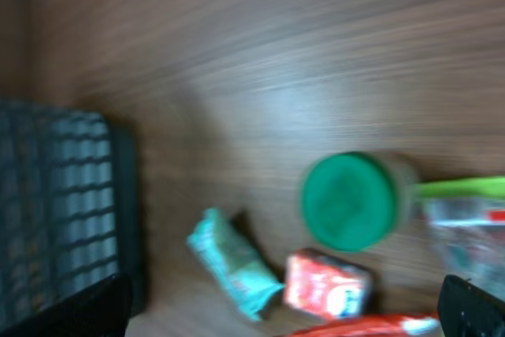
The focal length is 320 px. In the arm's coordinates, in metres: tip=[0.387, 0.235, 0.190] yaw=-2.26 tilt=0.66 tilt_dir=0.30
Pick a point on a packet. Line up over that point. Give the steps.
Packet: pixel (225, 252)
Going straight down, the gripper lands at: (393, 215)
Gap right in the image ≈ -0.184 m
Gap up in the image ≈ -0.071 m
Image right, in the arm's axes = (cos(yaw), sin(yaw)) = (cos(-2.26), sin(-2.26)) = (-0.636, -0.772)
Image up, in the arm's axes = (-sin(yaw), cos(yaw)) = (0.772, -0.636)
Move = gap right * image right + gap up * image up = -0.184 * (-0.636, -0.772) + (-0.071) * (0.772, -0.636) = (0.062, 0.187) m
Target = tip + move = (0.387, 0.235) + (0.062, 0.187) = (0.449, 0.422) m
Length of the move = sqrt(0.062^2 + 0.187^2) = 0.197 m
Already lined up (within 0.02 m)? 0.197 >= 0.02, so no
